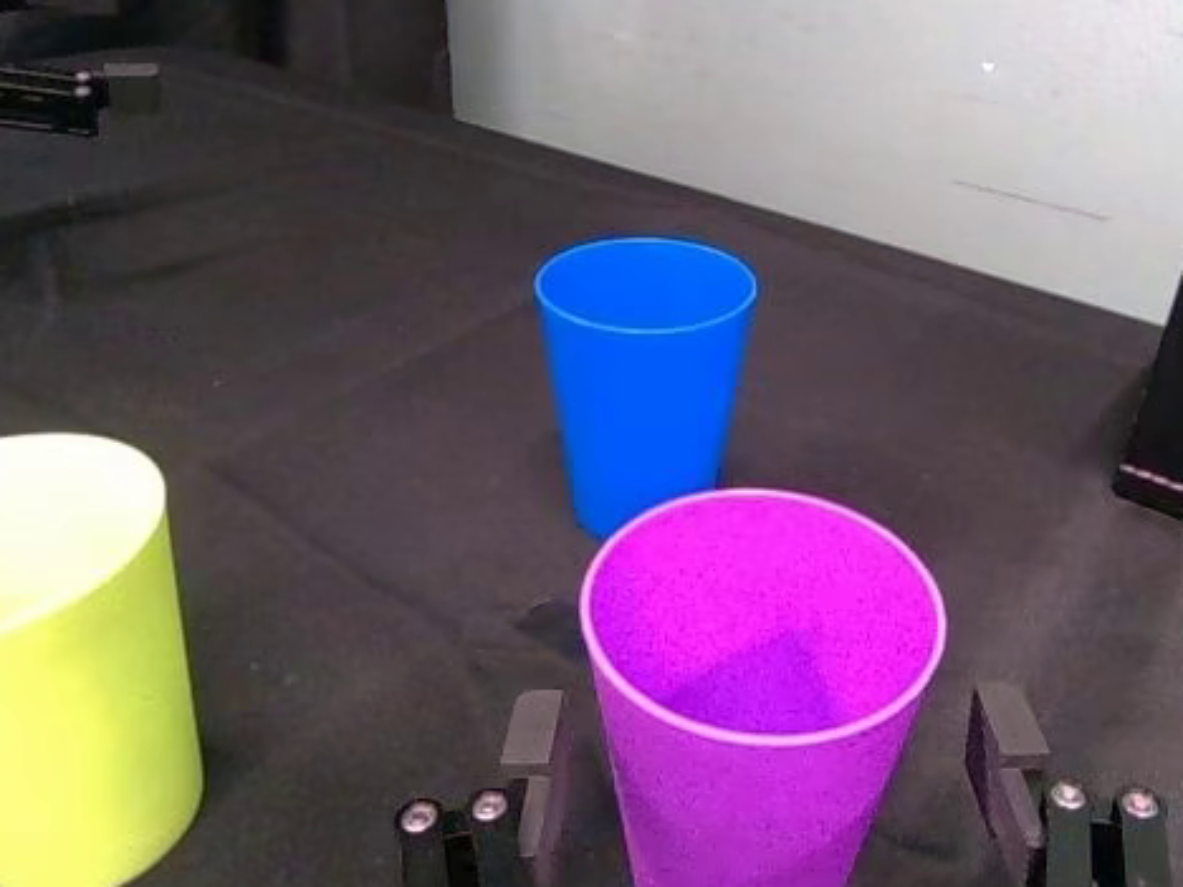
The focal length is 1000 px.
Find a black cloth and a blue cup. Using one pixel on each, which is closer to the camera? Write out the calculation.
Black cloth: at (266, 284), depth ~ 45.7 cm
Blue cup: at (658, 438), depth ~ 28.1 cm
Depths: 28.1 < 45.7
Closer to the camera: blue cup
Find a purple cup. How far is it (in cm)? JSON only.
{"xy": [764, 627], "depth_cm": 21.4}
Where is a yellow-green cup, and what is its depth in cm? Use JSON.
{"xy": [41, 708], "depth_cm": 17.0}
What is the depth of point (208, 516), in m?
0.313
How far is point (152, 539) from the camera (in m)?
0.182
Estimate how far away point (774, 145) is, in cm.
85.5
